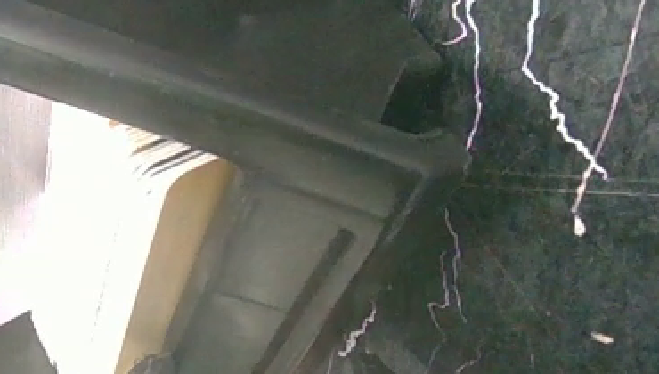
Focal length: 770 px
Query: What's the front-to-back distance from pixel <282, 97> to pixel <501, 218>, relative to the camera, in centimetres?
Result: 3.1 cm
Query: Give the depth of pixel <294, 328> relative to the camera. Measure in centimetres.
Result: 13.1 cm
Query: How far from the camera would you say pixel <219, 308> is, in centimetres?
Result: 12.9 cm
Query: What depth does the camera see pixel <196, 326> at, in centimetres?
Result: 13.3 cm
